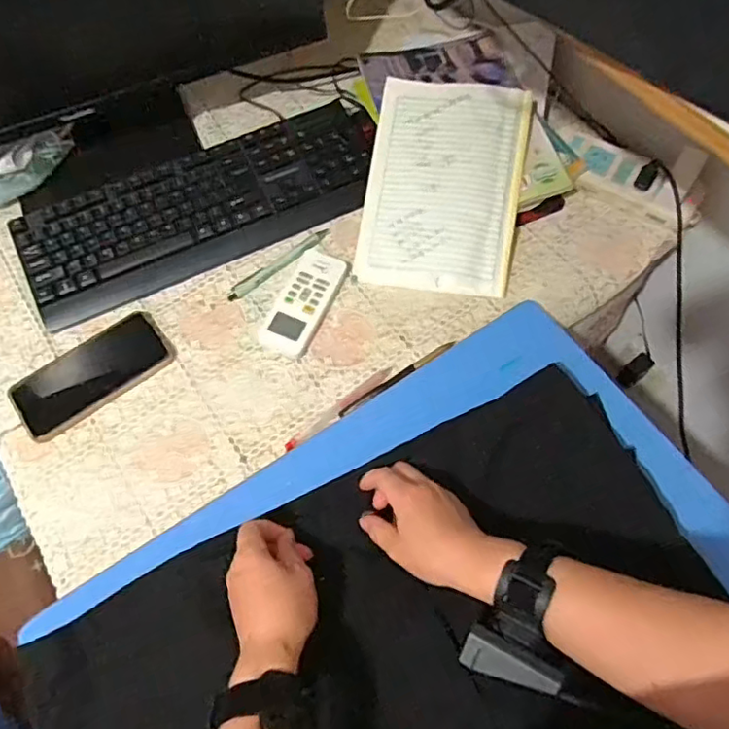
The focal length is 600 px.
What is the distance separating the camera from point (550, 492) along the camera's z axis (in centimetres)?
52.7

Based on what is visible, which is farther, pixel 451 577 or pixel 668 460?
pixel 668 460

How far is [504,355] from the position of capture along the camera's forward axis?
2.078ft

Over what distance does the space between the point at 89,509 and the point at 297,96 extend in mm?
587

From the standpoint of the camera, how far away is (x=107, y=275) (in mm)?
691

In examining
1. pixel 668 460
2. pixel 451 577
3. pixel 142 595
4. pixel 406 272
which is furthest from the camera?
pixel 406 272

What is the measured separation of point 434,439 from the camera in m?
0.553

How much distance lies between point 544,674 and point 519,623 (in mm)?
34

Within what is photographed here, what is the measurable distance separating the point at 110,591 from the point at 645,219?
2.310ft

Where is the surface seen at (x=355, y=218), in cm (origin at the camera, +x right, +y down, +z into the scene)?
(-1.1, -17.9, 72.8)

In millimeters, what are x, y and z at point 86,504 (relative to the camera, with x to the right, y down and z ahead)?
(-277, 140, 593)

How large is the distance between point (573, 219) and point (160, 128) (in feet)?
1.808

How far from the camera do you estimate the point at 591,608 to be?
0.388 meters

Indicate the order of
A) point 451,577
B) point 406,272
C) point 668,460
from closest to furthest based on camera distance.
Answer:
1. point 451,577
2. point 668,460
3. point 406,272

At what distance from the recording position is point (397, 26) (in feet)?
2.938

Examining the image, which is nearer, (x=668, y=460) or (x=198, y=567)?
(x=198, y=567)

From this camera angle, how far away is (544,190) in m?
0.709

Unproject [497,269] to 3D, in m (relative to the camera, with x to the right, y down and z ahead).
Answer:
(0.153, -0.110, 0.689)

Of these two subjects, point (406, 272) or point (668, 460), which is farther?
point (406, 272)

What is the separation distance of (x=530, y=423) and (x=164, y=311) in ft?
1.386

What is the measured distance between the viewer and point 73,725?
46.3 centimetres

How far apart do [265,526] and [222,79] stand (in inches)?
24.30

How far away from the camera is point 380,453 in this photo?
0.551m
